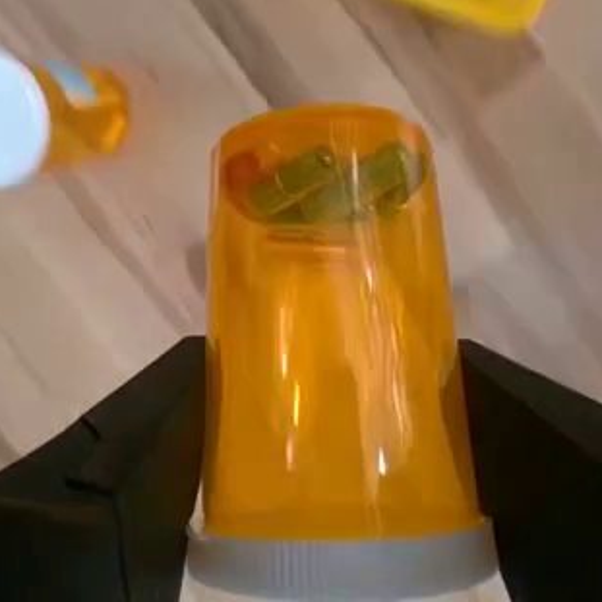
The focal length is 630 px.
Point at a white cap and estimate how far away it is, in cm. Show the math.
Pixel: (337, 562)
Opposite edges: (190, 571), (496, 559)
Size in pixels = √((496 − 190)² + (571 − 559)²) = 306 px
Actual size ≈ 4.1 cm
Distance = focal length × actual size / size in pixels = 630 × 4.1 / 306 = 8.4 cm
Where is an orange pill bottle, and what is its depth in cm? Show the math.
Pixel: (324, 310)
Opposite edges: (208, 352), (455, 352)
Size in pixels = 455 − 208 = 247 px
Actual size ≈ 3.8 cm
Distance = focal length × actual size / size in pixels = 630 × 3.8 / 247 = 9.7 cm
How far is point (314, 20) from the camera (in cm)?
23.0
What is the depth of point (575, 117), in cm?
21.4
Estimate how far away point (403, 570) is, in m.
0.078
